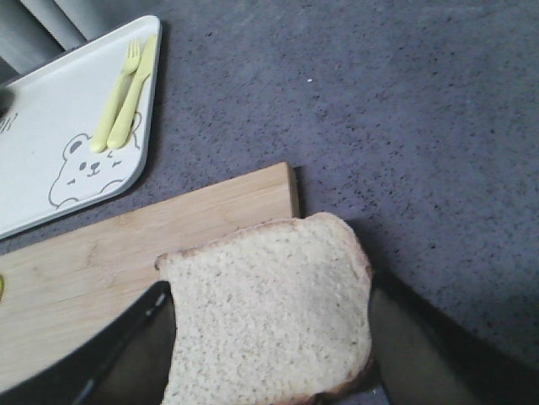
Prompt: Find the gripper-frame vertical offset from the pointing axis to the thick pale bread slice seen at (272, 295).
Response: The gripper should go 2.7 in down.

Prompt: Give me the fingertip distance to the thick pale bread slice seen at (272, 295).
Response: About 4.9 in straight-line.

